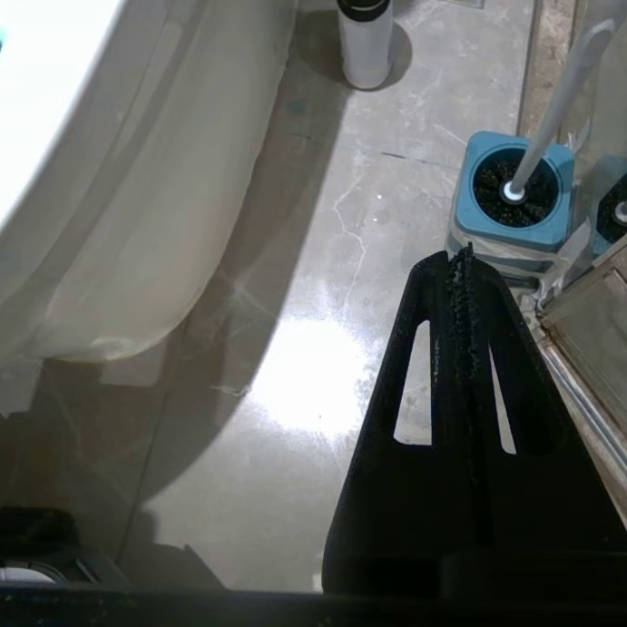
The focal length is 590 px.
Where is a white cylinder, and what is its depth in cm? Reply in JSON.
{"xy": [366, 28], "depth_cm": 63.0}
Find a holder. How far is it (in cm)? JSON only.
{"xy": [514, 192], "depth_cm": 53.2}
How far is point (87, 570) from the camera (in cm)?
54.1
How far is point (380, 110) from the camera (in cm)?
73.9
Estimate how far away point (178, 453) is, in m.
0.63
